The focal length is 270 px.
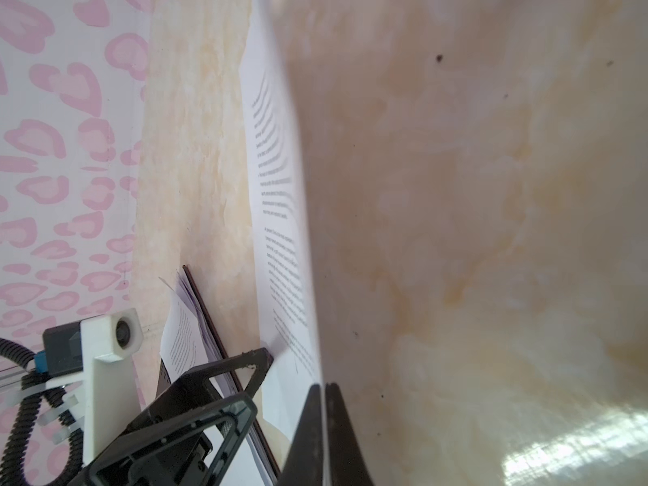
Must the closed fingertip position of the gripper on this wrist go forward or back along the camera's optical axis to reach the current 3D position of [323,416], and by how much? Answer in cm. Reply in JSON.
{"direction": "back", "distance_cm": 1.9}

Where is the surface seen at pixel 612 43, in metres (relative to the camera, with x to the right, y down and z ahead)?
(0.088, -0.057, 0.083)

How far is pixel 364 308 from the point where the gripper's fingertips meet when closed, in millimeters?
74

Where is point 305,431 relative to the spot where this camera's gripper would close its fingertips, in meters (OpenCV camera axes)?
(-0.003, -0.005, -0.024)

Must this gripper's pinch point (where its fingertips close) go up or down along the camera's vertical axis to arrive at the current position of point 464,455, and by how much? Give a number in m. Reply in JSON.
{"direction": "down", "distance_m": 0.045}

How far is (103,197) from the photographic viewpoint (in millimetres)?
510

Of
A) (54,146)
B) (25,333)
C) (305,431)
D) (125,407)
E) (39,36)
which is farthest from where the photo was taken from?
(25,333)

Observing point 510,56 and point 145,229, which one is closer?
point 510,56

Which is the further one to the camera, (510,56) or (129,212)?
(129,212)

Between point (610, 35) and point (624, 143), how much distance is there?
0.031 meters

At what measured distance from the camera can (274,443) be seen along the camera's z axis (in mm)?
253

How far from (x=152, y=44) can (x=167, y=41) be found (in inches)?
2.07

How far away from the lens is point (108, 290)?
0.682 m

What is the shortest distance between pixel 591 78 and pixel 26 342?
1022 mm

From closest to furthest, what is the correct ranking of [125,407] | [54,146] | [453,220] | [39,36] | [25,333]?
[453,220] < [125,407] < [39,36] < [54,146] < [25,333]

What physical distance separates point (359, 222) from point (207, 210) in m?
0.207

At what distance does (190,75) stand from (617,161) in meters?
0.336

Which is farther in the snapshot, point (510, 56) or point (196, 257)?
point (196, 257)

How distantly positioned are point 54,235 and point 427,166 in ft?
2.221

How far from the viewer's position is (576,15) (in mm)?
87

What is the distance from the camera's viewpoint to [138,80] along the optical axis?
414 mm

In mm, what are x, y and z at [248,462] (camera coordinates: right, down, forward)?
(-80, 219, 288)

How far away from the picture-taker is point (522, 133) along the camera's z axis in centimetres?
10.1

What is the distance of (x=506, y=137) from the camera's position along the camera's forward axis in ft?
0.341

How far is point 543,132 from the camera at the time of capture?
96 mm

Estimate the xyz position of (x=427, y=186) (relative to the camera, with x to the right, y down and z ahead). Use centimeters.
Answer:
(4.9, -2.4, 12.7)

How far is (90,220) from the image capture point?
52.8cm
